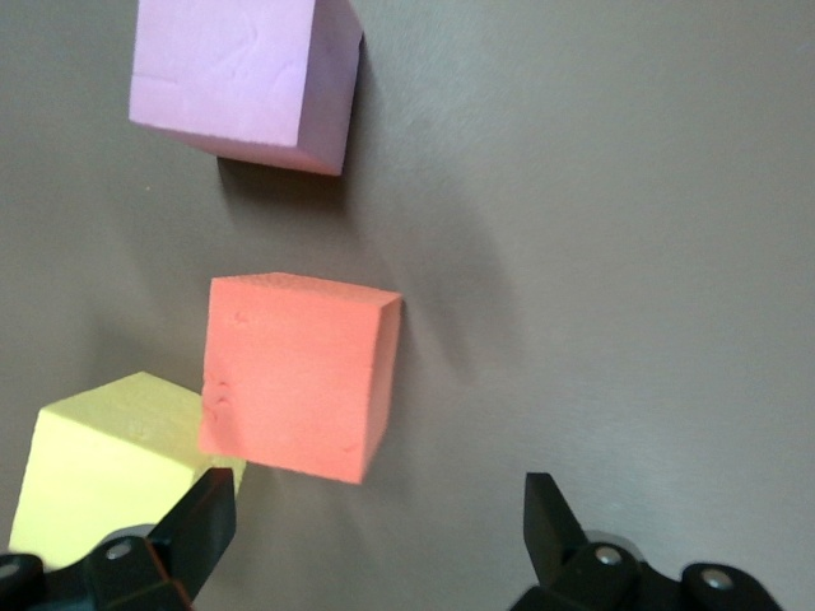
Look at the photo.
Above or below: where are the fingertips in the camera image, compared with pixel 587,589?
above

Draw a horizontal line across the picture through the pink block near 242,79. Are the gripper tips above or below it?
below

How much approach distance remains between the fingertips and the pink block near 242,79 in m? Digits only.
0.006

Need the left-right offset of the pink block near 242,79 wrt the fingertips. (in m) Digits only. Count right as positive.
-0.044

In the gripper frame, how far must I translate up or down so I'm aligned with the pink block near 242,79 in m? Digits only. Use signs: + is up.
0.137

